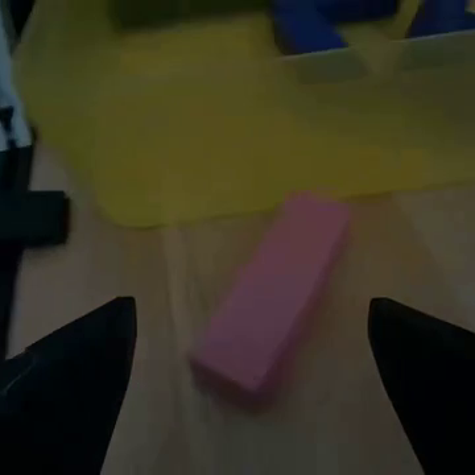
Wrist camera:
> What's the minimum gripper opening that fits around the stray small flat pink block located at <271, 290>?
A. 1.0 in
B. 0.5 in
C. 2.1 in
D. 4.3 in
A.
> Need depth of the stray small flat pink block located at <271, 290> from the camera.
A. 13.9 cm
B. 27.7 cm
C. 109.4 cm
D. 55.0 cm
A.
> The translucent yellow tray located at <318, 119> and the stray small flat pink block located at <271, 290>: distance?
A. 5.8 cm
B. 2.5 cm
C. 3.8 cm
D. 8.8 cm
A.
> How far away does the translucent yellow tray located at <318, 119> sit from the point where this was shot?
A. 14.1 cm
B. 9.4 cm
A.
